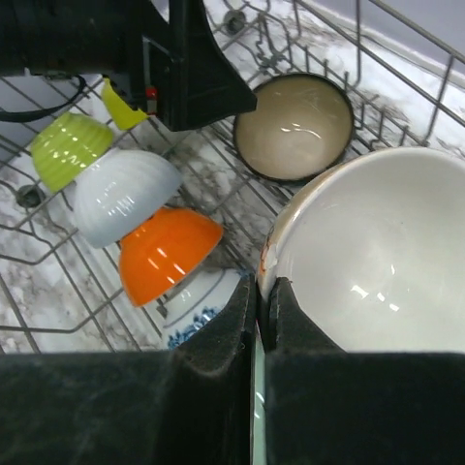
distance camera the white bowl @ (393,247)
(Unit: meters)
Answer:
0.19 meters or so.
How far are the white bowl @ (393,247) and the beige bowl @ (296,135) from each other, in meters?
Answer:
The distance is about 0.25 meters.
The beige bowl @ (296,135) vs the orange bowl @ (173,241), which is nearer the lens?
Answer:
The orange bowl is in front.
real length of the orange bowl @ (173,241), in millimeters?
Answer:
Probably 99 millimeters.
